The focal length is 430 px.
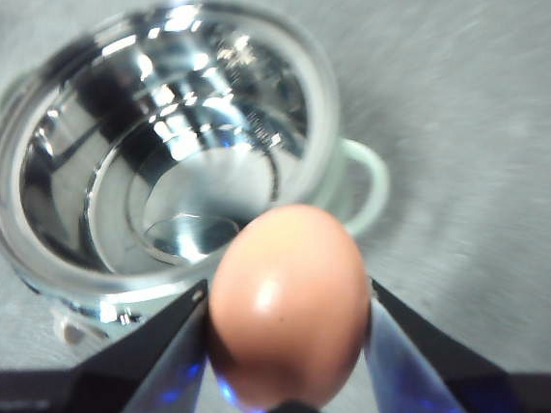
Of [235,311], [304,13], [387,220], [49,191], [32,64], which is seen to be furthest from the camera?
[32,64]

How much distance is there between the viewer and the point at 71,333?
0.923 feet

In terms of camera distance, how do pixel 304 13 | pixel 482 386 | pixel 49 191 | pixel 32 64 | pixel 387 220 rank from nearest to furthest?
pixel 482 386 < pixel 49 191 < pixel 387 220 < pixel 304 13 < pixel 32 64

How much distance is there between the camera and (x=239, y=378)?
100 millimetres

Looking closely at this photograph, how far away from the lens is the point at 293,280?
98 millimetres

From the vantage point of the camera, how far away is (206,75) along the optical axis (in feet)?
1.192

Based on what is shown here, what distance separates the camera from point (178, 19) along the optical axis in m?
0.332

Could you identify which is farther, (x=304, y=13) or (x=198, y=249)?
(x=304, y=13)

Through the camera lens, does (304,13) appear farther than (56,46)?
No

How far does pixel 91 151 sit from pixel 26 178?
70 mm

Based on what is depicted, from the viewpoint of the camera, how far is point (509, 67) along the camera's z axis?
1.397 feet

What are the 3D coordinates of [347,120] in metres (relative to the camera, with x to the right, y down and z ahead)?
(0.072, -0.086, 0.432)

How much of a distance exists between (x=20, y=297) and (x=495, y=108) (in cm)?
47.3

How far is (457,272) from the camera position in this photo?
13.44 inches

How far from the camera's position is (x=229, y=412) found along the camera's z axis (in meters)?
0.327

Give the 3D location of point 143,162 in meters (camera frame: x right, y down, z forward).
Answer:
(-0.122, -0.041, 0.407)

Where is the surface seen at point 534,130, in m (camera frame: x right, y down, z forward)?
(0.232, -0.068, 0.387)

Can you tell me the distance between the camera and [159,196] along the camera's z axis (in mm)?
405

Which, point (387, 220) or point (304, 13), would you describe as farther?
point (304, 13)

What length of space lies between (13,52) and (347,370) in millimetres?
656

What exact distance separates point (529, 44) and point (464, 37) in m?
0.062

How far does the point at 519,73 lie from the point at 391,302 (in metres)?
0.400

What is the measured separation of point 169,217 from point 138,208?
0.098 ft
